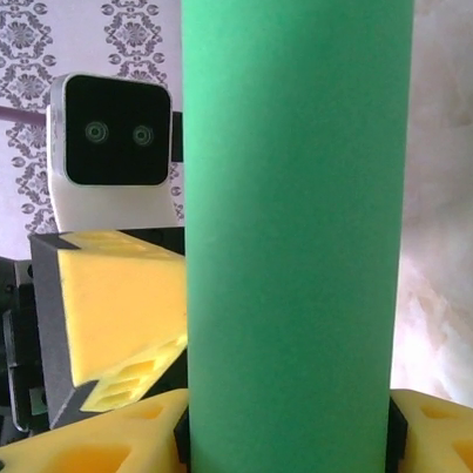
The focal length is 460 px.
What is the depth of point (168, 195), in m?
0.20
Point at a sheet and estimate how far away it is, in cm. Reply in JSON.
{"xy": [295, 186], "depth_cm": 6.4}
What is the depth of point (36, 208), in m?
0.59
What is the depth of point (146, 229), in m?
0.18
